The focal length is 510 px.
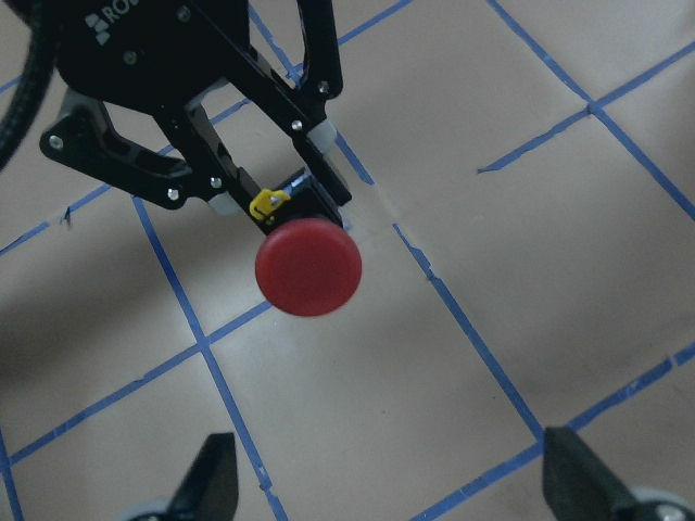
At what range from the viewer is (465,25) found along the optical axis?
1.922 ft

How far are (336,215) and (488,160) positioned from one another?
0.993 ft

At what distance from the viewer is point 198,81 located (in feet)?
0.72

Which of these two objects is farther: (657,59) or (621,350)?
(657,59)

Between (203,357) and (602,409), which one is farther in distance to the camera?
(203,357)

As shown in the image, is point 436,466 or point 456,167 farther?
point 456,167

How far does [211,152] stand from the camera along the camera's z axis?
0.24 m

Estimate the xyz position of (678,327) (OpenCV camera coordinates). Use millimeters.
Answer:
(292, 59, 447)

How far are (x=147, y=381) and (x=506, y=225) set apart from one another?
0.40 m

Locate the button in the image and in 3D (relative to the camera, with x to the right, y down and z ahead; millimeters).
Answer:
(307, 267), at (-20, 3, 239)

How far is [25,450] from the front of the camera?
0.53 meters

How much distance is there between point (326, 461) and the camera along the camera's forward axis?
469 millimetres

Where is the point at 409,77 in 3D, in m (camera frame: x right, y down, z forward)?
(0.069, -0.210, 0.579)

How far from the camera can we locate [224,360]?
51.7 centimetres

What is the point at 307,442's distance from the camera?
1.565 ft

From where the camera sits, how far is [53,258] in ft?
1.95

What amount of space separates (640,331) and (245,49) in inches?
16.29

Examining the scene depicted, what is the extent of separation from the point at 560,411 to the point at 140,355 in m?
0.42
